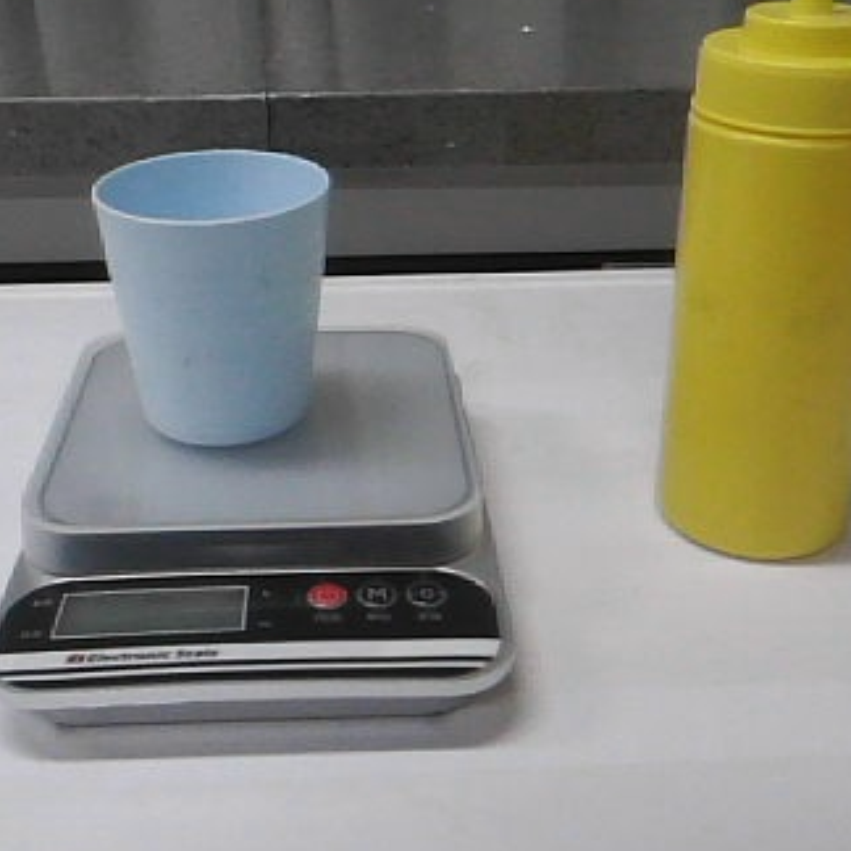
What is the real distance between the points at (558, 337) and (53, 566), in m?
0.289
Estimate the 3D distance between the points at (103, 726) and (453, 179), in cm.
38.4
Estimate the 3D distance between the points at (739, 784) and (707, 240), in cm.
15.8
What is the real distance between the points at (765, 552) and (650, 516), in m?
0.042
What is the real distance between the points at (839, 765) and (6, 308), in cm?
45.2
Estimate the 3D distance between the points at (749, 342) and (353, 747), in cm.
17.0
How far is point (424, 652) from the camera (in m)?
0.352
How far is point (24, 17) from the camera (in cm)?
125.2
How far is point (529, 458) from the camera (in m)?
0.492
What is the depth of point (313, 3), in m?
1.224
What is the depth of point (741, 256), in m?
0.387
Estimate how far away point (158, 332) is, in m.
0.401
